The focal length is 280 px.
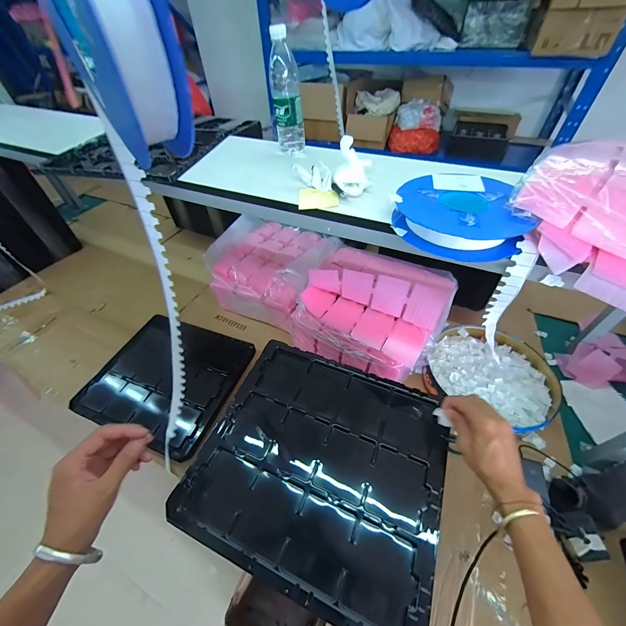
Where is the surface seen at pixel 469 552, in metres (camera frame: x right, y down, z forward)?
(0.296, 0.455, 0.533)

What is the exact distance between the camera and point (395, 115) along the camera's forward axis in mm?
1822

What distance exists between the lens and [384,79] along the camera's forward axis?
1892 mm

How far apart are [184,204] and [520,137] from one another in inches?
87.87

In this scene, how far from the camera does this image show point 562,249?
1.255ft

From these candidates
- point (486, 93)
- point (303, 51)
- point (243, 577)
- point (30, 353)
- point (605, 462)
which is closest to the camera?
point (605, 462)

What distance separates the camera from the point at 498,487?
35.4 centimetres

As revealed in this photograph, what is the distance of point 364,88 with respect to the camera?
6.078ft

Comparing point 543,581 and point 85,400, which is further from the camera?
point 85,400

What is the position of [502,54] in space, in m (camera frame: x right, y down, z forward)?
(1.011, -1.383, 1.500)

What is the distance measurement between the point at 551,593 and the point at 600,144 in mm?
622

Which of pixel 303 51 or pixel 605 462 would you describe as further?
pixel 303 51

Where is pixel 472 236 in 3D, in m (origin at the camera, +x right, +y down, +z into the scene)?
(0.219, -0.106, 0.385)

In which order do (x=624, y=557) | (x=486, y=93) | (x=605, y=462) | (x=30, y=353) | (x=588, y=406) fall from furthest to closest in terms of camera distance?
1. (x=486, y=93)
2. (x=30, y=353)
3. (x=588, y=406)
4. (x=605, y=462)
5. (x=624, y=557)

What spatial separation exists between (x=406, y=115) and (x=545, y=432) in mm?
1922

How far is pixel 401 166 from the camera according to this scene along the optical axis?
0.592m

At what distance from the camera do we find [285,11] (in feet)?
5.678

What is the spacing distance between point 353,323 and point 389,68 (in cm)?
197.7

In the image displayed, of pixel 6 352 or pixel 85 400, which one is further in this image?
pixel 6 352

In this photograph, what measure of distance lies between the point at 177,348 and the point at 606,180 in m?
0.697

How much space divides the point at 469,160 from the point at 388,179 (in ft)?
5.626

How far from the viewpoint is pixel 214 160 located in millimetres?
689

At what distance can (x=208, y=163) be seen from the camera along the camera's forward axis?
67.9 cm
